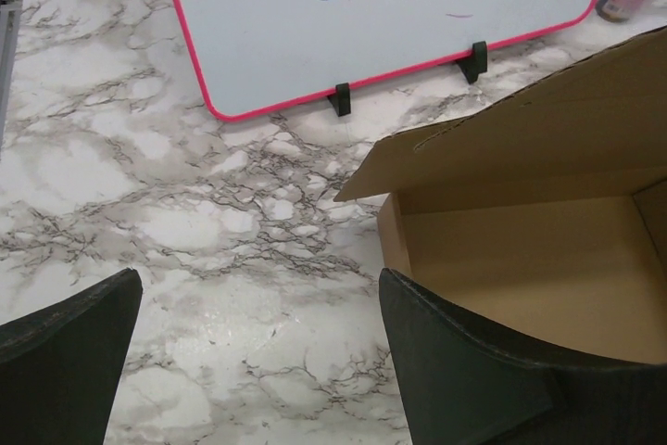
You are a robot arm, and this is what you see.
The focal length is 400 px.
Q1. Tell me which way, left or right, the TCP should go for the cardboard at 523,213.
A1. right

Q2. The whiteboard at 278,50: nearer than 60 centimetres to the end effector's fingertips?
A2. yep

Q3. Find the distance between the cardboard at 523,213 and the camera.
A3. approx. 38.5 centimetres

